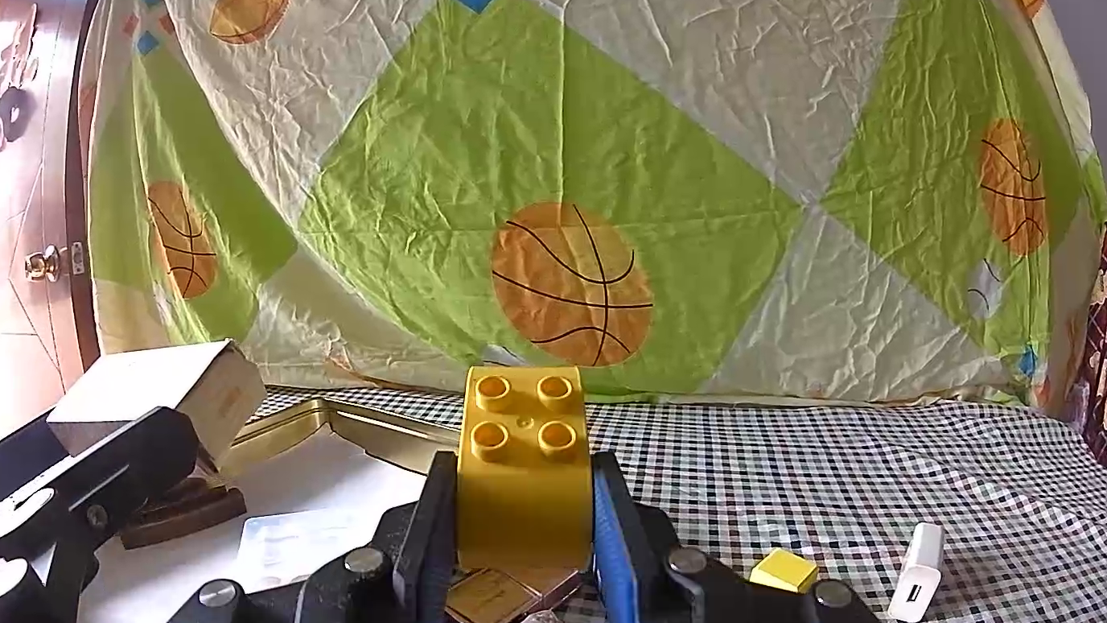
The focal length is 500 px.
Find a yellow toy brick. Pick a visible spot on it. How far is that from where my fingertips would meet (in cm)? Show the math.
Where the fingertips would meet: pixel (524, 474), depth ≈ 12.9 cm
Yellow toy brick: pixel (521, 457), depth ≈ 11.3 cm
Forward = object depth - fingertip depth = 11.3 - 12.9 = -1.6 cm
Right of the fingertips ≈ -0.1 cm
Down from the fingertips ≈ -0.9 cm
Total distance = √(forward² + right² + down²) = √((-1.6)² + (-0.1)² + (-0.9)²) = 1.8 cm
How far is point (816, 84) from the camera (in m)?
0.38
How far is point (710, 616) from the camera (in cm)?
6.2
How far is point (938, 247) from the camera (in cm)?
38.1
